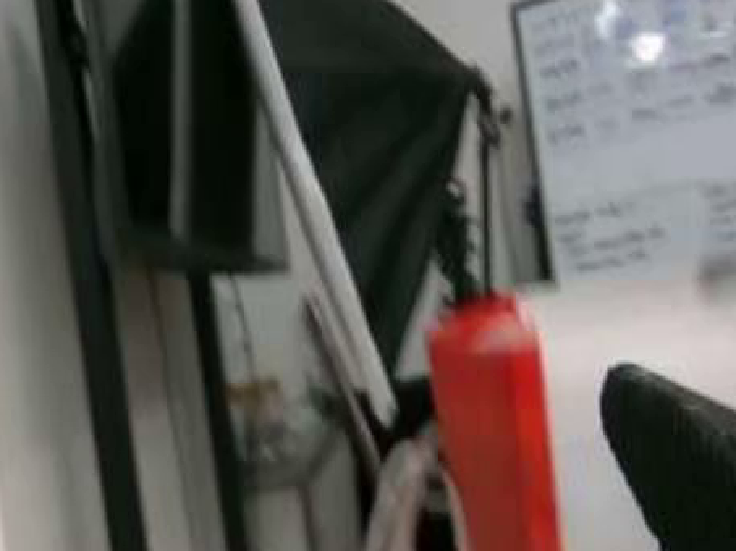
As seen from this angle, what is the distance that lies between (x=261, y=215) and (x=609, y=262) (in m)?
1.351

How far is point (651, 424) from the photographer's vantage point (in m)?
0.119

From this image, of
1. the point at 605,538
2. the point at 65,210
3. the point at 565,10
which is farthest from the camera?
the point at 565,10

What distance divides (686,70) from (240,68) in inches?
60.02

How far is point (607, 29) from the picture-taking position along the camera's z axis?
2448 millimetres

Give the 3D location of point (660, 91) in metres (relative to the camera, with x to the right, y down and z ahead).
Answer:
(0.794, -0.381, 2.431)

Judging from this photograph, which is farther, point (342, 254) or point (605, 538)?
point (342, 254)

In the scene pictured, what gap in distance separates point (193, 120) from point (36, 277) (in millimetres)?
277

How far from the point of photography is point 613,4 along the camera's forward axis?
2.449 meters

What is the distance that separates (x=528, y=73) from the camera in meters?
2.467

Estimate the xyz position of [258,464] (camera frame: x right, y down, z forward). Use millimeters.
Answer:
(-280, 358, 1945)

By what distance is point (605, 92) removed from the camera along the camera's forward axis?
2445mm

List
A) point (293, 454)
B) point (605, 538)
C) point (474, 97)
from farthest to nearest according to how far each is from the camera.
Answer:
point (293, 454), point (474, 97), point (605, 538)

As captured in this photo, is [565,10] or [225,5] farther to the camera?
[565,10]

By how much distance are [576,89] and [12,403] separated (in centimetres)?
194.4

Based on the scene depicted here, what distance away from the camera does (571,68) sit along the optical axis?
8.056 ft

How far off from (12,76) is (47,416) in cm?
33.7

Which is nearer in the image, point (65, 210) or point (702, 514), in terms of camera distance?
point (702, 514)

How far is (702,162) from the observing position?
241.6cm

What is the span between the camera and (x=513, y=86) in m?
2.609

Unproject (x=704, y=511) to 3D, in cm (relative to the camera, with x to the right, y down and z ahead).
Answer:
(4.1, 2.3, 10.7)

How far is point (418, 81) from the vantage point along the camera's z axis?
1438mm

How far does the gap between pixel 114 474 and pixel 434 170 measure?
73.1 centimetres
